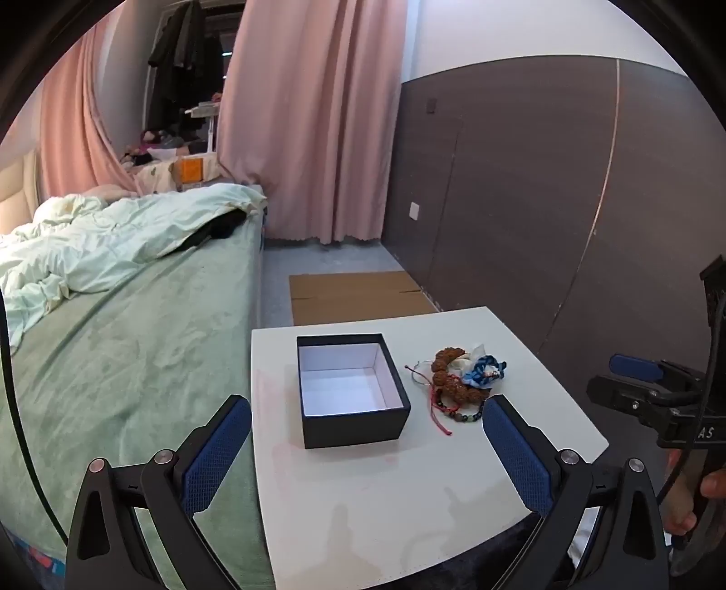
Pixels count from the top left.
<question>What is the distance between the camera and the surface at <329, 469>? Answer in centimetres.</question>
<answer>24.7 centimetres.</answer>
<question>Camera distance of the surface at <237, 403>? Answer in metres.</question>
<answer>0.093 metres.</answer>
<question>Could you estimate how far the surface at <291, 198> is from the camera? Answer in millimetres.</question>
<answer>1526 millimetres.</answer>
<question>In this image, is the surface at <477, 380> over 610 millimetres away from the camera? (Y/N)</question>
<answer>N.</answer>
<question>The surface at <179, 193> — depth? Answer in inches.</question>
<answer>34.4 inches.</answer>
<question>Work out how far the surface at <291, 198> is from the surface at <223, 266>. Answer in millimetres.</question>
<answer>1124 millimetres.</answer>
